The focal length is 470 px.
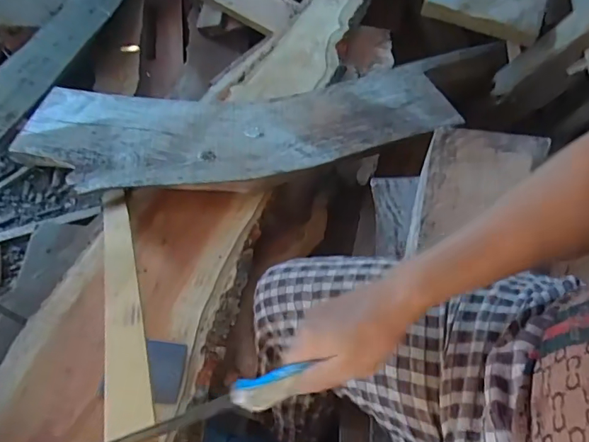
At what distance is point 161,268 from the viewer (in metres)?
0.857

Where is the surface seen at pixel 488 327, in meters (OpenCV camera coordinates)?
(0.173, 0.095, 0.419)

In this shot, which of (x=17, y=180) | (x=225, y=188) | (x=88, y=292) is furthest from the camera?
(x=17, y=180)

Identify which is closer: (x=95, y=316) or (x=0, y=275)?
(x=95, y=316)

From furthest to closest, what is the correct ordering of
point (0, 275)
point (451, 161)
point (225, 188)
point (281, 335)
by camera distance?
1. point (0, 275)
2. point (225, 188)
3. point (451, 161)
4. point (281, 335)

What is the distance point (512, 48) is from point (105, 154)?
115.1cm

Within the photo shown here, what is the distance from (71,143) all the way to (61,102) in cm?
14.9

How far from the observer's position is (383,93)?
1.048 metres

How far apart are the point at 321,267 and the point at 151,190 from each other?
51.4cm

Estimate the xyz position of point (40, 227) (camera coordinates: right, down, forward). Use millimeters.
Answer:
(-664, 17, 1215)

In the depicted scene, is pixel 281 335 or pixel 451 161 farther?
pixel 451 161

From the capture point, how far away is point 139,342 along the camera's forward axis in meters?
0.502

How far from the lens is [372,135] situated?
3.144 feet

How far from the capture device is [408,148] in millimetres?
1214

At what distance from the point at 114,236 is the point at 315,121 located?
0.471 m

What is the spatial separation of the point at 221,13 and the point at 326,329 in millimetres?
1588

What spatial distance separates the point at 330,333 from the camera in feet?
1.214

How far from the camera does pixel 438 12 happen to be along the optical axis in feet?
4.223

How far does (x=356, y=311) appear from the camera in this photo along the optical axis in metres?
0.362

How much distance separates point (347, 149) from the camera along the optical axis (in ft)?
3.070

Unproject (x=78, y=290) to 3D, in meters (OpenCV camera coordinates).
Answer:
(-0.395, 0.126, 0.849)

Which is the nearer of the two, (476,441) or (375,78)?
(476,441)

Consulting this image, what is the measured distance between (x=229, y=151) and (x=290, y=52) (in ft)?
1.416
